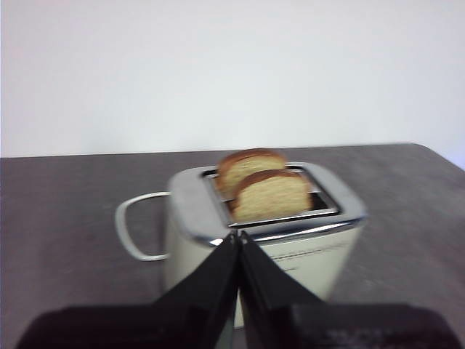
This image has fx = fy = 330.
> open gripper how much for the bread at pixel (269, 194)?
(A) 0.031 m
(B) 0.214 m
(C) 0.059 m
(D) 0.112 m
C
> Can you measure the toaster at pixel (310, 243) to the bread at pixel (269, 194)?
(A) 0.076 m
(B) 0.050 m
A
